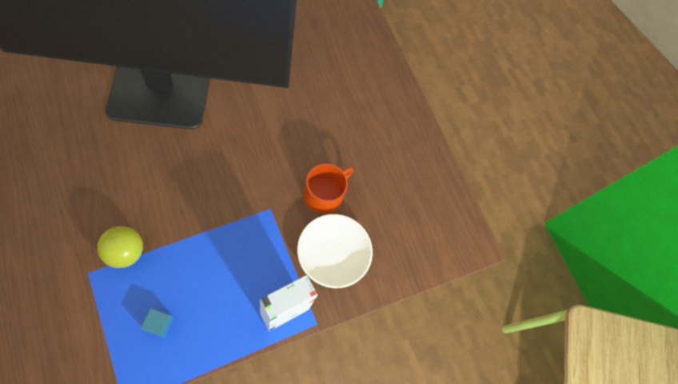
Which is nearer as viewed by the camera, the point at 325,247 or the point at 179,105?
the point at 325,247

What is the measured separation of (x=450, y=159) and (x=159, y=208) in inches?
27.72

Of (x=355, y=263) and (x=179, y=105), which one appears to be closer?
(x=355, y=263)

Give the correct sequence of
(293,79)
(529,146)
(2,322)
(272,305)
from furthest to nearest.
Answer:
1. (529,146)
2. (293,79)
3. (2,322)
4. (272,305)

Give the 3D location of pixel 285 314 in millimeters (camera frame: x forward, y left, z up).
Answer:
(873, 96, -220)

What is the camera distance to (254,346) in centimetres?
98.5

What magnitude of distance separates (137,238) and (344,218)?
43.2 centimetres

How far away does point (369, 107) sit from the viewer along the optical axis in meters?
1.241

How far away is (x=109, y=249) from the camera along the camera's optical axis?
94.1cm

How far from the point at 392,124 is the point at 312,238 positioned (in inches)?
14.65

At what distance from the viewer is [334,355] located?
175.1 cm

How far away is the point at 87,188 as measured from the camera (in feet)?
3.462

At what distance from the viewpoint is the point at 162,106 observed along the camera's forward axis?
1144 millimetres

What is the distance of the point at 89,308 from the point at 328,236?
0.508m

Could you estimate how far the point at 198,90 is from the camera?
3.851 feet

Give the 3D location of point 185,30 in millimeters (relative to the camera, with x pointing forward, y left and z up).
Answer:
(940, 299, 315)

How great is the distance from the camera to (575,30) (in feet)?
8.316
